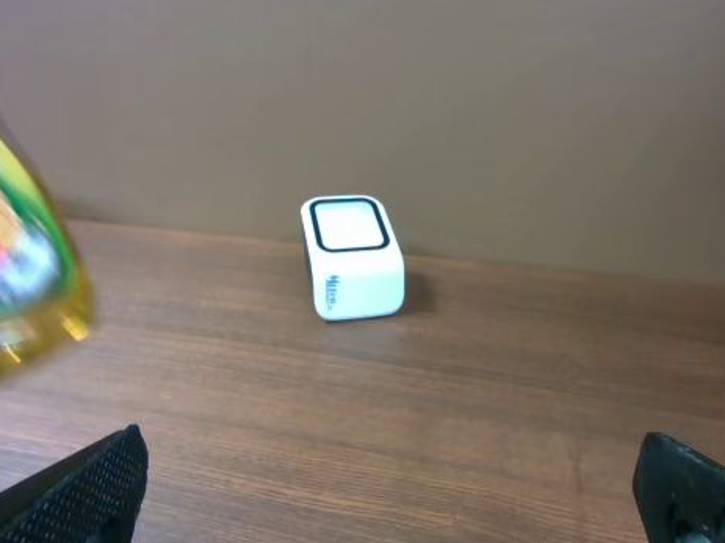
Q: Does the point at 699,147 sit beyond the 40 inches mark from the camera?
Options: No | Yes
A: No
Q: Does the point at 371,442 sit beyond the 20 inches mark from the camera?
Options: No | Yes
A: No
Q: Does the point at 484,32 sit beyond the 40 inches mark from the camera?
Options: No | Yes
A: No
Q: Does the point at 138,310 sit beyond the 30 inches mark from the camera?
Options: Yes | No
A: No
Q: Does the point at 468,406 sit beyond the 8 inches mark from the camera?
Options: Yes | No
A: Yes
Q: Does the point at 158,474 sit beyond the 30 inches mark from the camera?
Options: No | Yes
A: No
